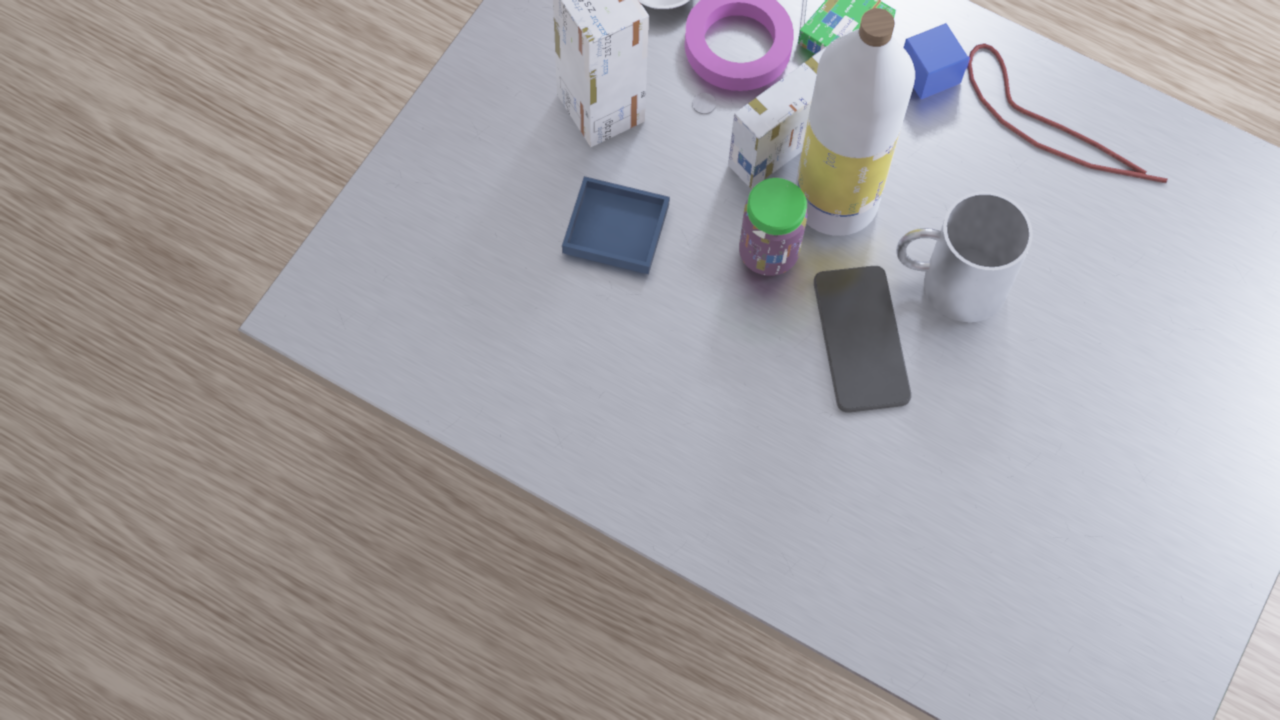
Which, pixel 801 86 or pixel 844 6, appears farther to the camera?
pixel 844 6

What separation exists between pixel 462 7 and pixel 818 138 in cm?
111.8

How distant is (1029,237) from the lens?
5.580 ft

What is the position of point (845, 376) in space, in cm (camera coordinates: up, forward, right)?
(-1.6, 175.5, 20.1)

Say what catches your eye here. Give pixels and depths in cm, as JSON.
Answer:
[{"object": "phone", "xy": [862, 339], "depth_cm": 177.1}]

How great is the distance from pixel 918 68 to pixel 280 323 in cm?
70.3

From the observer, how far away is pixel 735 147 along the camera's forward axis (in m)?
1.815

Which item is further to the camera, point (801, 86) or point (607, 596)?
point (607, 596)

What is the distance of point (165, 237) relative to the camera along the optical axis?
2507 millimetres

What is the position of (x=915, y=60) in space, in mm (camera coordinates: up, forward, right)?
(311, 1867, 286)

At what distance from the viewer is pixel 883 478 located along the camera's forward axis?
1.721 m

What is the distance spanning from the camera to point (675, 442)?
1.733 metres

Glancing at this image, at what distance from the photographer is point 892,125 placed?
1.651 meters

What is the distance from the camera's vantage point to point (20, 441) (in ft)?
7.808

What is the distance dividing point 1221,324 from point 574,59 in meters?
0.695

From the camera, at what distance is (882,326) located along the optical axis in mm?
1778

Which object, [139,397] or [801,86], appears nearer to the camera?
[801,86]

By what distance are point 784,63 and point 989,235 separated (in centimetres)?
29.2
